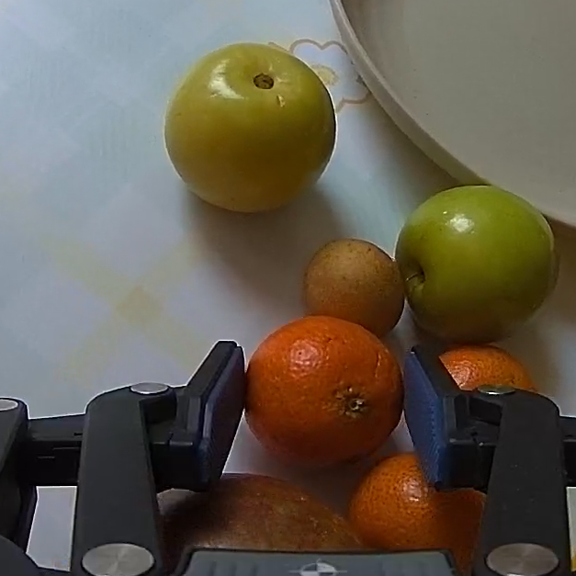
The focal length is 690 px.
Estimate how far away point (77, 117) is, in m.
0.204
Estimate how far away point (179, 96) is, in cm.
18.0
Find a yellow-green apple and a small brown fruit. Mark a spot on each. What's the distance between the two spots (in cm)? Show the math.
Yellow-green apple: at (251, 127), depth ≈ 17.4 cm
Small brown fruit: at (354, 285), depth ≈ 17.8 cm
Difference across the image ≈ 4.9 cm
Depth difference = 17.8 − 17.4 = 0.4 cm
Total distance = √(difference across the image² + depth difference²) = √(4.9² + 0.4²) = 4.9 cm
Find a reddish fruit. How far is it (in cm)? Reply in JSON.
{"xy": [260, 513], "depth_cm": 11.4}
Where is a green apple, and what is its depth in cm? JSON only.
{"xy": [476, 265], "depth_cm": 17.4}
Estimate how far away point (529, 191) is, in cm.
23.7
